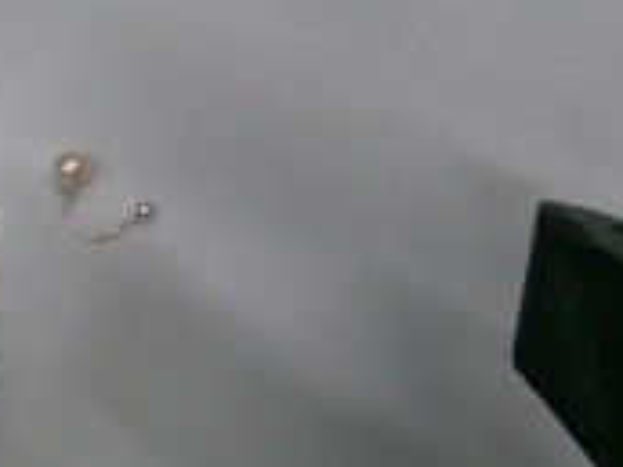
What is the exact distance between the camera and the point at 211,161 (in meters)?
0.124

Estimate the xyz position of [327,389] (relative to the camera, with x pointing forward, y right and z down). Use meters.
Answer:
(0.120, 0.002, 0.023)

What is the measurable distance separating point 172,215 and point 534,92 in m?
0.061

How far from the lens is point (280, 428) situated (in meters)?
0.118

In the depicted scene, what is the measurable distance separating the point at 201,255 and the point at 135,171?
0.056ft

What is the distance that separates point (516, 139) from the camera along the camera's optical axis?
5.09 inches

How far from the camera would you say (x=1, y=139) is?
0.122m

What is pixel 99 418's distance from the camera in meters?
0.116

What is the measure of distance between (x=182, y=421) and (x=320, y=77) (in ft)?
0.191

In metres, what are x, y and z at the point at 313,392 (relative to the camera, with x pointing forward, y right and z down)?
(0.120, 0.000, 0.024)

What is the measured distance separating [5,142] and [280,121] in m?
0.045

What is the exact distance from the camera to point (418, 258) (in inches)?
4.91

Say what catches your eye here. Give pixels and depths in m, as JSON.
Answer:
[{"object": "pearl earring", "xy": [70, 175], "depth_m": 0.121}]

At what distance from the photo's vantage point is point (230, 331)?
0.120 meters

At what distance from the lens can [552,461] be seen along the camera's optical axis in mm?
121
